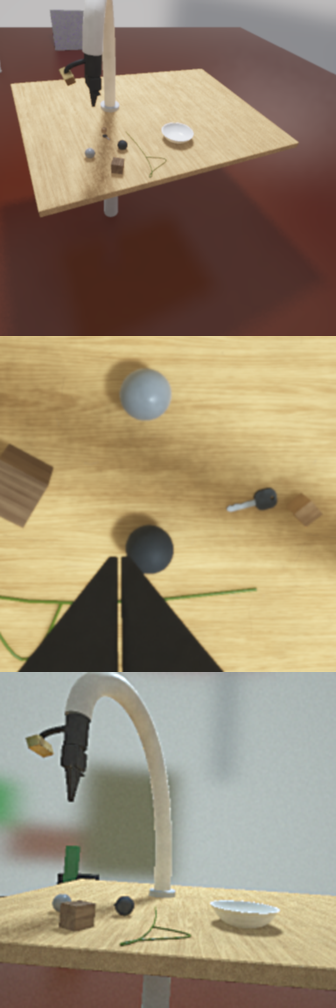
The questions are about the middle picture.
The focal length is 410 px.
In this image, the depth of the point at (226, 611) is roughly four hundred thirty-three millimetres.
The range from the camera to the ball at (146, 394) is two hundred eighty-nine millimetres.
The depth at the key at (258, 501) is three hundred eighty-two millimetres.
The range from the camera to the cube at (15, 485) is two hundred ninety-seven millimetres.
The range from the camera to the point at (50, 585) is three hundred eighty-seven millimetres.
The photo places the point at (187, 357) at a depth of three hundred twenty-one millimetres.
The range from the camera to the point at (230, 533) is three hundred ninety-five millimetres.
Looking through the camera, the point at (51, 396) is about three hundred fourteen millimetres away.
